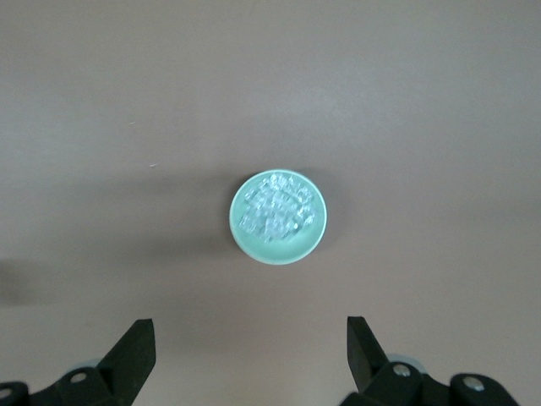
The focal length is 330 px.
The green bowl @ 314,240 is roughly 13 centimetres across.
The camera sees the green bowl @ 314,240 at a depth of 46 centimetres.
